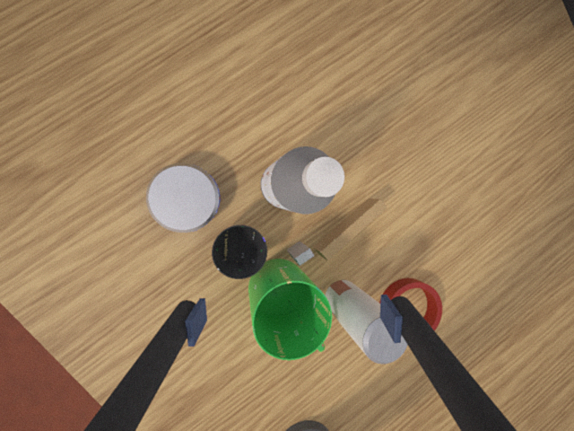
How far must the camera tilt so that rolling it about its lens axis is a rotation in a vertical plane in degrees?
About 79 deg.
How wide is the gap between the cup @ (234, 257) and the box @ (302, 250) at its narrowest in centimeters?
About 3 cm.
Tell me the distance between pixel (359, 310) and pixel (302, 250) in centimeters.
About 10 cm.
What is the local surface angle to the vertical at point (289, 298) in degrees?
About 90 deg.
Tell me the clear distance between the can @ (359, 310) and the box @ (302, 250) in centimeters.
About 7 cm.
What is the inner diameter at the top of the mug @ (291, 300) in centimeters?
About 8 cm.
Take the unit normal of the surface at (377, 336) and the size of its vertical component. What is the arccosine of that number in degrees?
About 0 deg.
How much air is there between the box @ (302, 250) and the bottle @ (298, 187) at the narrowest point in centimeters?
About 5 cm.
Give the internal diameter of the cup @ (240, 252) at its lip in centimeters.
About 6 cm.
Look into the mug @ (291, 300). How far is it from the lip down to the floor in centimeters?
About 11 cm.
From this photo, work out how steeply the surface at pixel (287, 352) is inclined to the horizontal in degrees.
About 90 deg.
